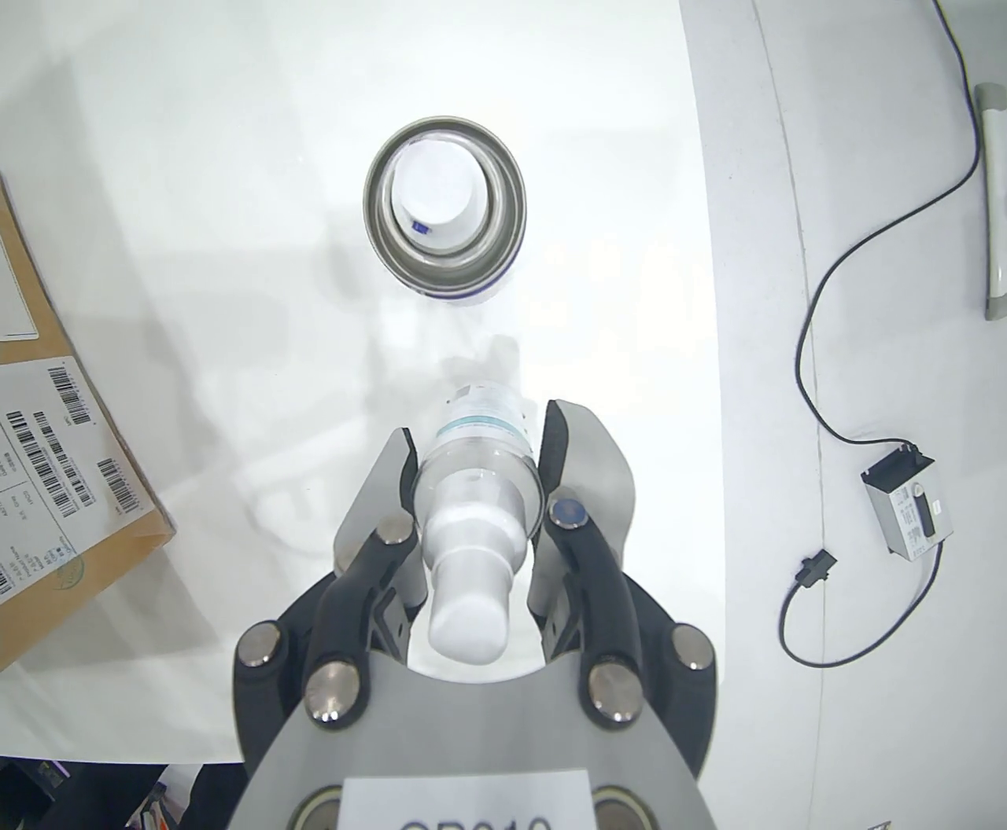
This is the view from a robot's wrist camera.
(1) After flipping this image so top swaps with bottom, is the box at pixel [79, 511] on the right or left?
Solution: left
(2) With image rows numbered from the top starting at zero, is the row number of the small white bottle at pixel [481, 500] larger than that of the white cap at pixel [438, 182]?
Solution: yes
